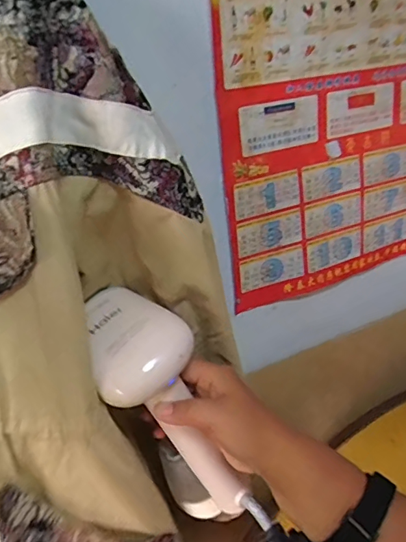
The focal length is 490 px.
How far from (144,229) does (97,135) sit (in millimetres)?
92

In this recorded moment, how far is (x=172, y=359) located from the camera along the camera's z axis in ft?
1.32

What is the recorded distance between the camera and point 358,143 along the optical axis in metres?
0.62

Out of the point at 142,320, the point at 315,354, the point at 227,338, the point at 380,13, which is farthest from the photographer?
the point at 315,354

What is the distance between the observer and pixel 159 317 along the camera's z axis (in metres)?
0.43

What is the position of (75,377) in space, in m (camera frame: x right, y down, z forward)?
(-0.099, 0.082, 0.382)

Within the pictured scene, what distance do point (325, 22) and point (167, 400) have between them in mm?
426

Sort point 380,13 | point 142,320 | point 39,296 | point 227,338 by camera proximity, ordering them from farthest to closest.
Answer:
1. point 380,13
2. point 227,338
3. point 142,320
4. point 39,296

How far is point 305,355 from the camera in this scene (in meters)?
0.72

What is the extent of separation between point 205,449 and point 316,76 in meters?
0.42

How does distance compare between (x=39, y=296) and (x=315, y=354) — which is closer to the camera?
(x=39, y=296)

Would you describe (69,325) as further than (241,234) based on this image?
No

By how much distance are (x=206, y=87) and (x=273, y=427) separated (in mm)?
336

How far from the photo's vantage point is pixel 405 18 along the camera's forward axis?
57.2 cm

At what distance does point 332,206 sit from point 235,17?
26.2 cm

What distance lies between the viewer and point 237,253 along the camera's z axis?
0.59m

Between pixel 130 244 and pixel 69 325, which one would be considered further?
pixel 130 244

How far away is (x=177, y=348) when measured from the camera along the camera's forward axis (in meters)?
0.41

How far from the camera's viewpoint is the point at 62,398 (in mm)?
383

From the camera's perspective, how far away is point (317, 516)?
16.10 inches

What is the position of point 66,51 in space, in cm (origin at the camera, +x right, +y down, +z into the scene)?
(-10.2, -16.4, 36.5)

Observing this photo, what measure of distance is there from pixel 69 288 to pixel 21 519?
203 millimetres

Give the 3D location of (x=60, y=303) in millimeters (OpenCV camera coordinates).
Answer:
(-108, 24, 373)
